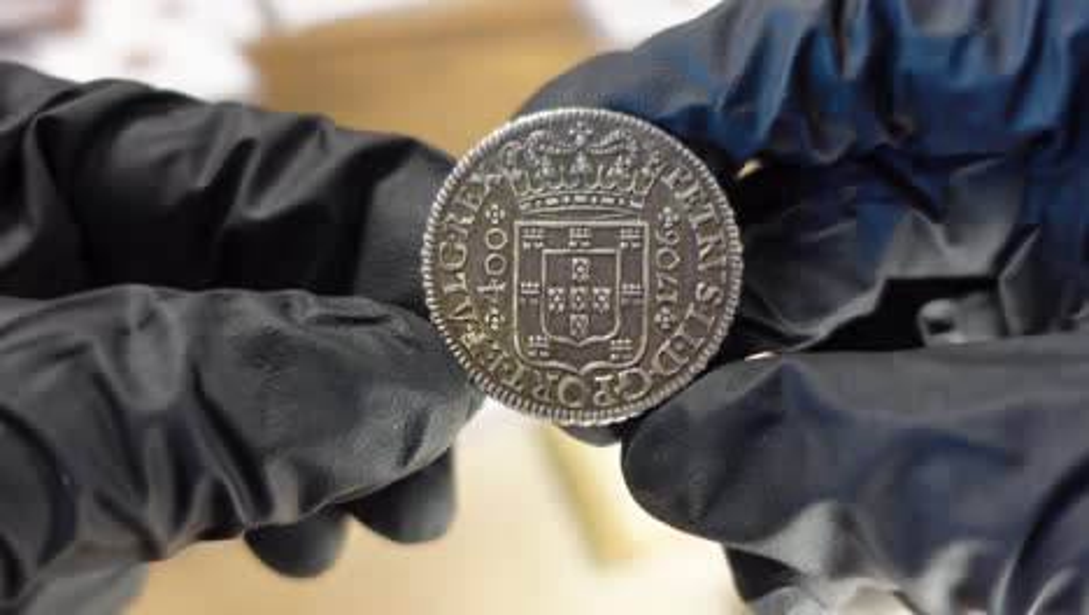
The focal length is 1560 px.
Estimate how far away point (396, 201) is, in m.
0.20
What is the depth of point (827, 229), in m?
0.20
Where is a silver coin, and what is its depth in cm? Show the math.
Pixel: (582, 266)
Endpoints: (440, 192), (722, 338)
Size in pixels = sqrt((722 - 440)^2 + (338 - 192)^2) = 318 px
True size ≈ 3.7 cm
Depth = focal length * true size / size in pixels = 1560 * 3.7 / 318 = 18.2 cm
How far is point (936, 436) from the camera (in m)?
0.17
